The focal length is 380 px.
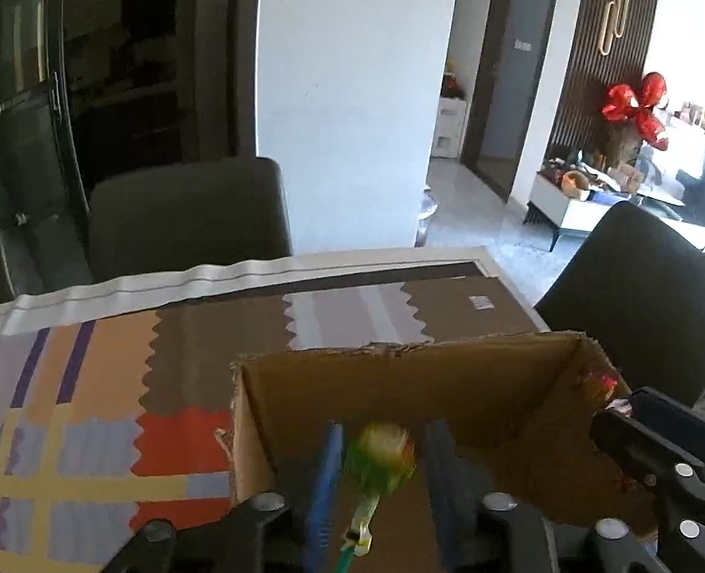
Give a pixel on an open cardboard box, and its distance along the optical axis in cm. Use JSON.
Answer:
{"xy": [411, 367], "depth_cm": 21.3}

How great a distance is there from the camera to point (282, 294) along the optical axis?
18.90 inches

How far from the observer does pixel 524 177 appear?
235.8cm

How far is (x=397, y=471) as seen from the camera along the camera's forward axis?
3.94 inches

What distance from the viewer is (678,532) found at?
5.2cm

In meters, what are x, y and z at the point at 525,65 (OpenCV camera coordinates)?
(1.403, -1.952, 2.573)

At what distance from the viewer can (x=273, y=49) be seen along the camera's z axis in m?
0.951

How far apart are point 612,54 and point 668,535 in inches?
106.08

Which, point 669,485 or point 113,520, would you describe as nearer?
point 669,485

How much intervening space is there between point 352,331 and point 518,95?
318.6 cm

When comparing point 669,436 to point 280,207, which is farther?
point 280,207

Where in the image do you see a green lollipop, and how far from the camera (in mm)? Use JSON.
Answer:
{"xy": [381, 458], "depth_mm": 101}

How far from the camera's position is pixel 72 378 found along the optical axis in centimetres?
34.5

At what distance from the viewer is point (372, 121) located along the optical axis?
1.163 metres

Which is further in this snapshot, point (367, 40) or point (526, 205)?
point (526, 205)

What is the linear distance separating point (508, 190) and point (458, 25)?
1862 millimetres

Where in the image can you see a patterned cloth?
[68,458]

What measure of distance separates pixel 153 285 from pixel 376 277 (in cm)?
31.7

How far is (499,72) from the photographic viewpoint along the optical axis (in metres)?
2.789

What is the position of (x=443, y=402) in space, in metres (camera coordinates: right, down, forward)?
(0.062, 0.079, 0.242)
